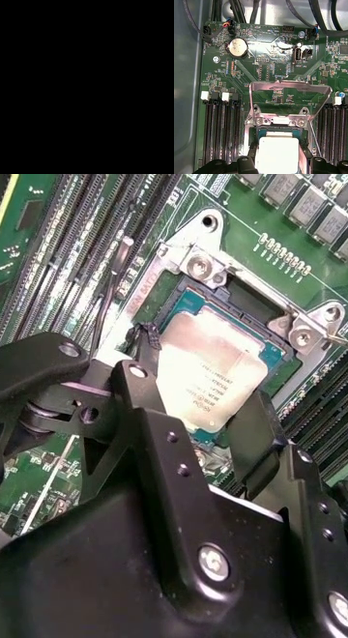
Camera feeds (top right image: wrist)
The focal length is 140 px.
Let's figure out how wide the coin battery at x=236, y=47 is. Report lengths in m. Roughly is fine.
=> 0.02 meters
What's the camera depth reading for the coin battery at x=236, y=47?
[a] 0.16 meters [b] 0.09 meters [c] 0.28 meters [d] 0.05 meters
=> a
